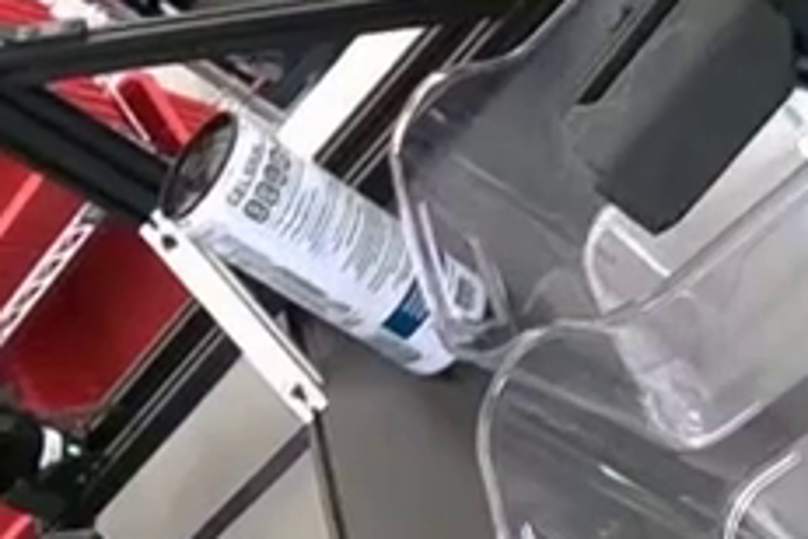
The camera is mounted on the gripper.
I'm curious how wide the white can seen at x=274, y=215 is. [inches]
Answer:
Around 2.2 inches
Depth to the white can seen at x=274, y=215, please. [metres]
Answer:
Around 0.483 metres
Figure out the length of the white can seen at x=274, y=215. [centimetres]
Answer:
Around 13.7 centimetres
